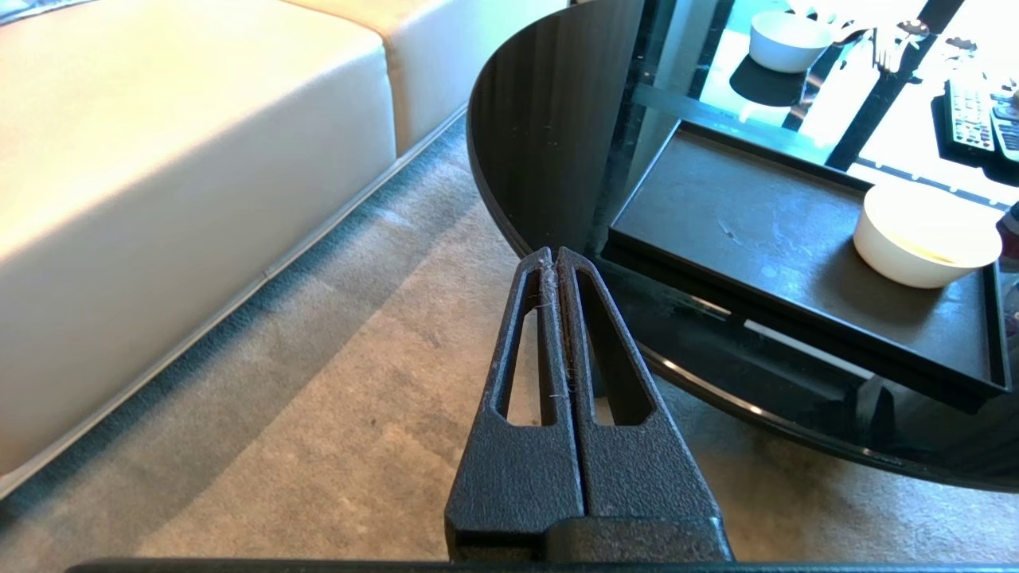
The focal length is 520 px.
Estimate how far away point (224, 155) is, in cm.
70.1
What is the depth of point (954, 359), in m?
0.452
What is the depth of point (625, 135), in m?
0.663
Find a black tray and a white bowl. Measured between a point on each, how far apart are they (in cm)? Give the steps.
Black tray: at (734, 225), depth ≈ 55.0 cm
White bowl: at (790, 38), depth ≈ 83.4 cm
Offset across the image ≈ 40.9 cm
Depth offset = 83.4 − 55.0 = 28.4 cm
Straight-line distance = √(offset across the image² + depth offset²) = √(40.9² + 28.4²) = 49.8 cm
